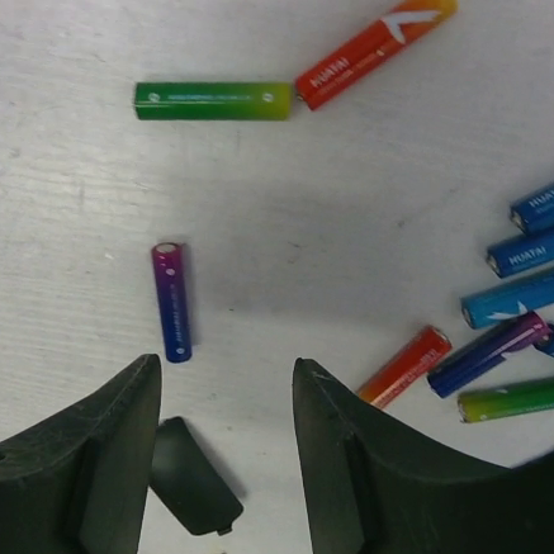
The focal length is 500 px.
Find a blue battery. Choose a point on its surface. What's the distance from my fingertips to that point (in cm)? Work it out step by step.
Where the fingertips would meet: pixel (224, 365), depth ≈ 14.9 cm
Blue battery: pixel (488, 307), depth ≈ 16.3 cm
Ahead = object depth − fingertip depth = 16.3 − 14.9 = 1.4 cm
Right of the fingertips ≈ 8.6 cm
Down from the fingertips ≈ -1.7 cm
Total distance = √(ahead² + right² + down²) = √(1.4² + 8.6² + (-1.7)²) = 8.9 cm
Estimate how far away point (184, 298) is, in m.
0.169
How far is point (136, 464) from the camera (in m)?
0.113
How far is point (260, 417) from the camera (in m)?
0.202
